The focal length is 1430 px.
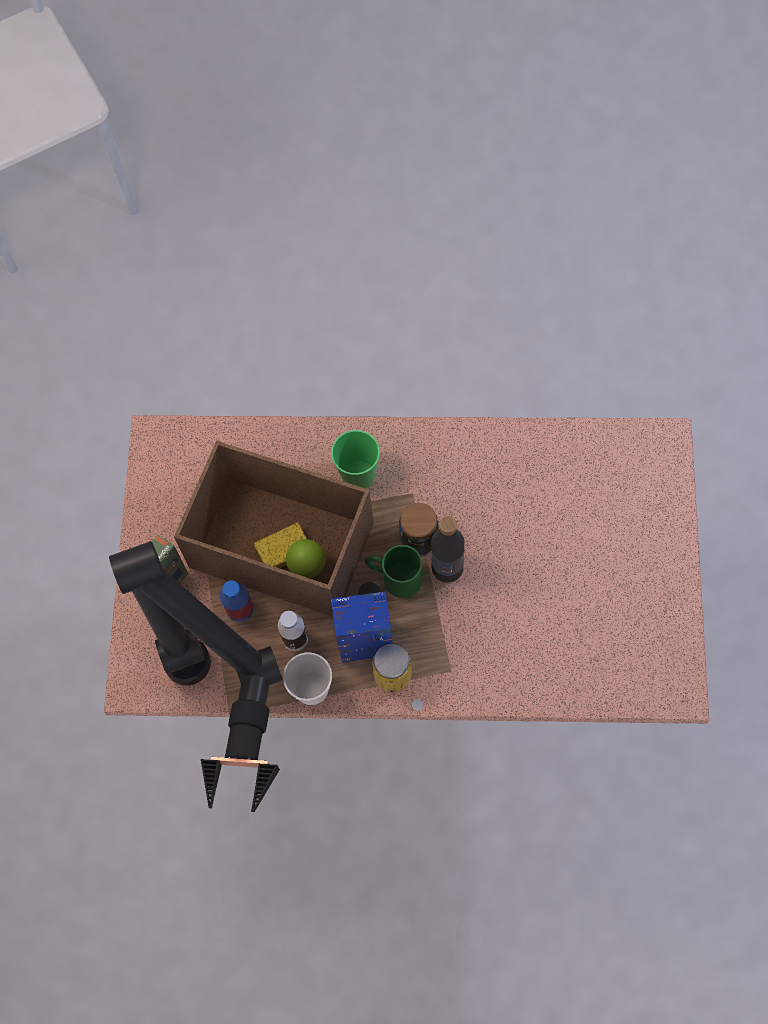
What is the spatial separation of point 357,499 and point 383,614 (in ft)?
0.816

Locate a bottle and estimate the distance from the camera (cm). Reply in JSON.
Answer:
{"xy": [236, 601], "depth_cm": 258.8}

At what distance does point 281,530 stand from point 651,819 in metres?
1.312

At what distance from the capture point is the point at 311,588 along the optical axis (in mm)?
2550

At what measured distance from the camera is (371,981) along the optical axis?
332.1 centimetres

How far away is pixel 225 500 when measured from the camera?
2764 mm

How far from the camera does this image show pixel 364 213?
4.079m

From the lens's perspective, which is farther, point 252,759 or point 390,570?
point 390,570

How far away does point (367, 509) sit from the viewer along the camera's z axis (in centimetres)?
262.3

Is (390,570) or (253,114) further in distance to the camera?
(253,114)

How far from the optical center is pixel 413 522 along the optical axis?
8.639ft

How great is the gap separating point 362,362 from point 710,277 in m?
0.993

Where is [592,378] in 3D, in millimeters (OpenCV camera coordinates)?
(562, -360, 3863)

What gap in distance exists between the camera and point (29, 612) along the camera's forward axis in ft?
12.077

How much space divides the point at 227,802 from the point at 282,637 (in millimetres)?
1033

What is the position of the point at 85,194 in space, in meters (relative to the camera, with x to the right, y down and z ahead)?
(-0.863, -0.918, 4.138)

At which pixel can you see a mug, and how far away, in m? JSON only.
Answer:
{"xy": [399, 570], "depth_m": 2.697}

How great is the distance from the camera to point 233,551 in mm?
2725

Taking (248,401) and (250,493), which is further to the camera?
(248,401)
